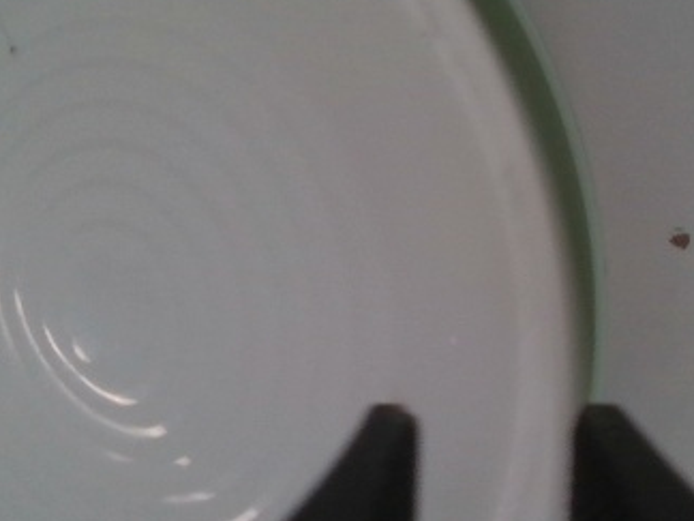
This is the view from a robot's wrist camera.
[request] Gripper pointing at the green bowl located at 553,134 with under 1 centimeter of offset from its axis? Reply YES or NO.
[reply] NO
